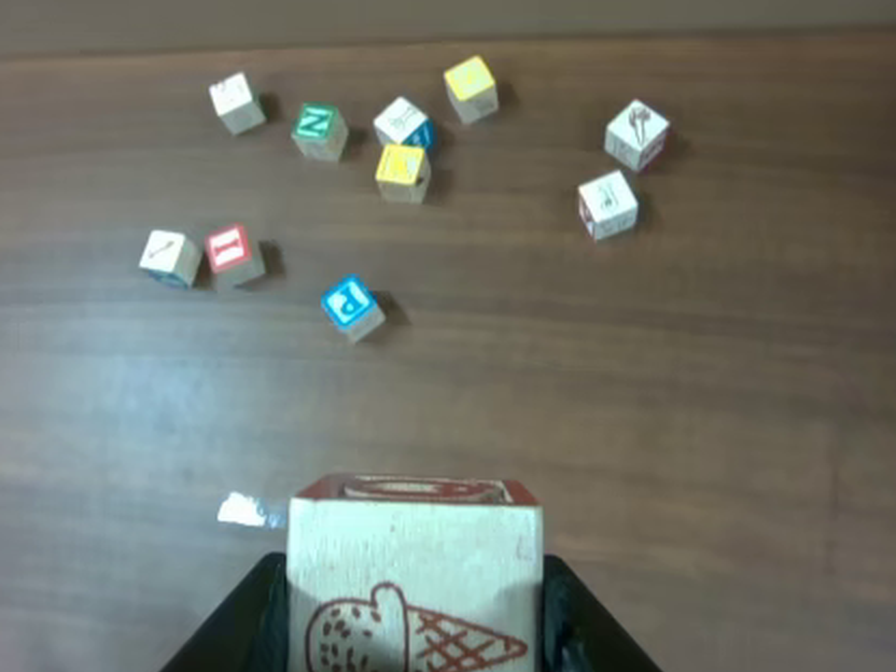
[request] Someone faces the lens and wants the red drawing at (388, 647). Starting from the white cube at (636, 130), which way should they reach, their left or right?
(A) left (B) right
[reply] B
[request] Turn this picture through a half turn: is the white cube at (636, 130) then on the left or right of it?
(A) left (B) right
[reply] A
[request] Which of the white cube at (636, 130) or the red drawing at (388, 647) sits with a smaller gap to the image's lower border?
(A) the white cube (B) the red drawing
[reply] B
